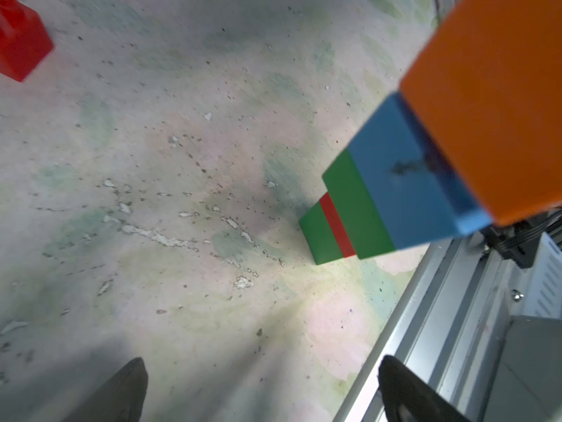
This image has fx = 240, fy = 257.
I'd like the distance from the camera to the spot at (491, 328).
20.1 cm
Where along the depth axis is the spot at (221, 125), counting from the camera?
16.4 cm
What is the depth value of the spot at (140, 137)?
14.0 cm
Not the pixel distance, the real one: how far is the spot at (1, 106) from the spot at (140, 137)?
6.8 cm
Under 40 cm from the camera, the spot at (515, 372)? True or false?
True
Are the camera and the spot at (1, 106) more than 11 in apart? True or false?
False
